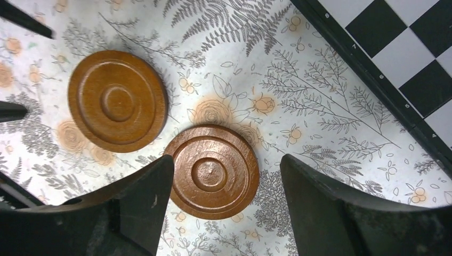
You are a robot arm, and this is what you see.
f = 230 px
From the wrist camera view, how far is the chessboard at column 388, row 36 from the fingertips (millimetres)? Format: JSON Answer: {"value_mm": 171}
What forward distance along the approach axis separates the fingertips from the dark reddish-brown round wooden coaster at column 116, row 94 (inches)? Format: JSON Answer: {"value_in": 4.2}
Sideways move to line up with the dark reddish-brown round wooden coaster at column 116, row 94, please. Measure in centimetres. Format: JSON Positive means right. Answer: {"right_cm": -11.9}
